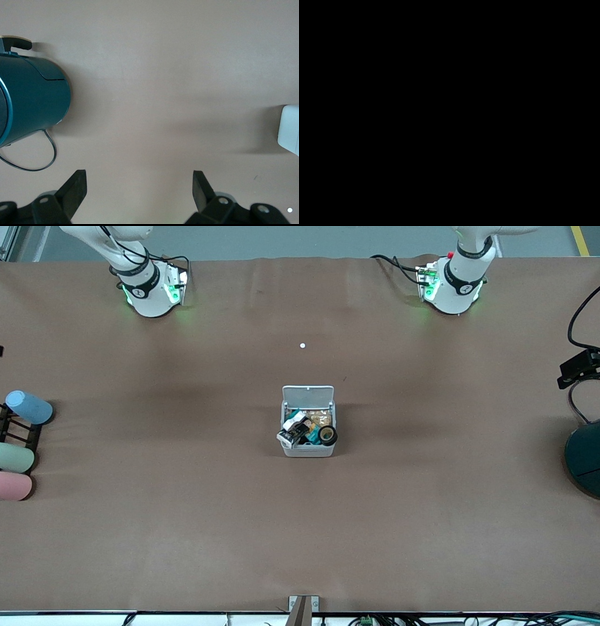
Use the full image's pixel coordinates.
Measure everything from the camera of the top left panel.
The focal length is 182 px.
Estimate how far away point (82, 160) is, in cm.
64.3
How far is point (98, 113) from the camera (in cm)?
60.9
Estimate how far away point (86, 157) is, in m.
0.641
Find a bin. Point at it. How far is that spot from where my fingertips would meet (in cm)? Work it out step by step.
Where the fingertips would meet: pixel (139, 182), depth ~ 16.4 cm
Bin: pixel (289, 131), depth ~ 54.5 cm
Ahead = object depth - fingertip depth = 54.5 - 16.4 = 38.1 cm
Right of the fingertips ~ 43.2 cm
Down from the fingertips ~ -0.8 cm
Distance = sqrt(ahead**2 + right**2 + down**2) = sqrt(38.1**2 + 43.2**2 + (-0.8)**2) = 57.6 cm
